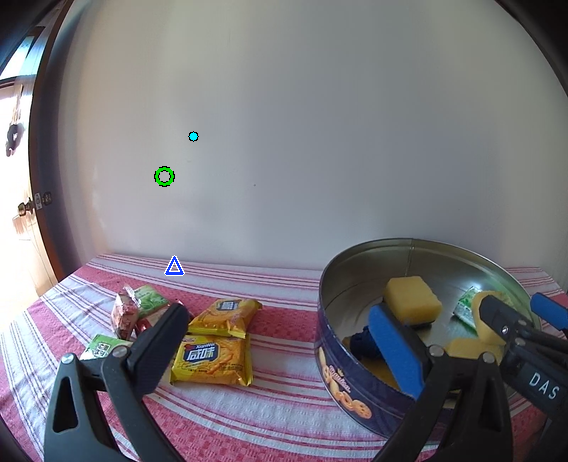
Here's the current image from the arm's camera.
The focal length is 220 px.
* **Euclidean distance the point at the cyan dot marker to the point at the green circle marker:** 9.9 cm
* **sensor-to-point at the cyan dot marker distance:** 31.5 cm
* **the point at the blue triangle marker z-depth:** 38.8 cm
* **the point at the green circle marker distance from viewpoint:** 35.5 cm
